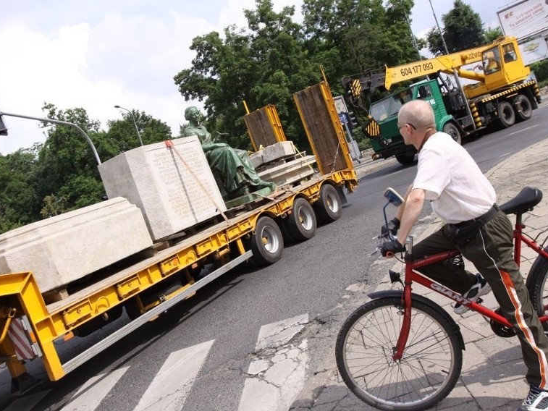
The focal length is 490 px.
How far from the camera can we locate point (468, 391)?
2992 mm

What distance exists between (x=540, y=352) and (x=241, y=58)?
3522 cm

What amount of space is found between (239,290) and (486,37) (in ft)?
212

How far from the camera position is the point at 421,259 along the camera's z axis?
9.54ft

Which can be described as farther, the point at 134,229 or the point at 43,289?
the point at 134,229

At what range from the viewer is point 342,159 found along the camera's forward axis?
1225 centimetres

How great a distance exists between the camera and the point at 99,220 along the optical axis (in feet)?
19.2

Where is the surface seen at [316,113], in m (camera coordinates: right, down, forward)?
(1.07, -2.32, 12.35)

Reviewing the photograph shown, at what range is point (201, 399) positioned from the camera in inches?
162

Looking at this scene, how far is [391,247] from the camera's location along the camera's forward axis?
2.74 metres

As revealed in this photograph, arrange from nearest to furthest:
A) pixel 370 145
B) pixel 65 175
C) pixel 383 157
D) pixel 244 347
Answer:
pixel 244 347
pixel 383 157
pixel 370 145
pixel 65 175

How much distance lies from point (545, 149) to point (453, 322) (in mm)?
9146

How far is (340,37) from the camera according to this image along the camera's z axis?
38.2 metres

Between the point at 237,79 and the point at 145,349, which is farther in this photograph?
the point at 237,79

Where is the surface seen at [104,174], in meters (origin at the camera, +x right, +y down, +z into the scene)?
(-2.52, -0.47, 7.27)

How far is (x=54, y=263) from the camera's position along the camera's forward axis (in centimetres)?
519

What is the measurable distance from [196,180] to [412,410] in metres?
5.45

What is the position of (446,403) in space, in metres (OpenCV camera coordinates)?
(1.03, 1.18, 2.94)

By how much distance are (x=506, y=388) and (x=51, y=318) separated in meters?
3.90

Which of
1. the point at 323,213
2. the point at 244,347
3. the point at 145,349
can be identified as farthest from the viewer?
the point at 323,213

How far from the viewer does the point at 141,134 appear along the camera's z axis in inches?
2360

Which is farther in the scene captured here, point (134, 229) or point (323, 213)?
point (323, 213)

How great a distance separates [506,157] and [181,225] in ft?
30.2
